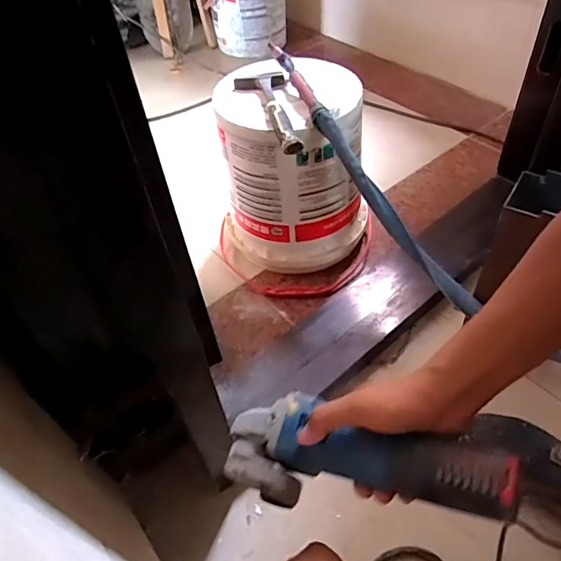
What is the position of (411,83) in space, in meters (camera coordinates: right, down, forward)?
(0.413, -0.620, 1.436)

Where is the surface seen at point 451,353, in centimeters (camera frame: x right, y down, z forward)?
(14.3, 6.1, 39.2)

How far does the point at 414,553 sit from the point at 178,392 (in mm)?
392

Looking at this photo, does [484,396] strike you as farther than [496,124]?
No

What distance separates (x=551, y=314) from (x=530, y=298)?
0.022 meters

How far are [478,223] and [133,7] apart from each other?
1487 mm

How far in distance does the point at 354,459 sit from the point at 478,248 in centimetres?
68.6

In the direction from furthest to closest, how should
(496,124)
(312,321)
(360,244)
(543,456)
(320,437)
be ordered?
1. (496,124)
2. (360,244)
3. (312,321)
4. (543,456)
5. (320,437)

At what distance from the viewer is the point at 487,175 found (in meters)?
1.167

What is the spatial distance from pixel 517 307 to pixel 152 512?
0.606 meters

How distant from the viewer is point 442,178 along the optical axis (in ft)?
3.774

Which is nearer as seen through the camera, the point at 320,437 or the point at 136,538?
the point at 320,437

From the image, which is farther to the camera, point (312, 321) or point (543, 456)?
point (312, 321)

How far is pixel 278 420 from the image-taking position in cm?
47.0

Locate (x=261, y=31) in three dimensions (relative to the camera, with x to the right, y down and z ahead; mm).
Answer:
(-67, -900, 1671)

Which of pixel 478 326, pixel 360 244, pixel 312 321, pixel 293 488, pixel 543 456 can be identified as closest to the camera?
pixel 478 326

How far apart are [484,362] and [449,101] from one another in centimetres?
119.0

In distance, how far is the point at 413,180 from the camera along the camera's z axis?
1160 millimetres

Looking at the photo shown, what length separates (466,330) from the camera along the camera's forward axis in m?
0.390

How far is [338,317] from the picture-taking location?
36.39 inches

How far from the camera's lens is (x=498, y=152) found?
121.6cm

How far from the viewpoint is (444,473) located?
0.385m

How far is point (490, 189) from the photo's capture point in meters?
1.028
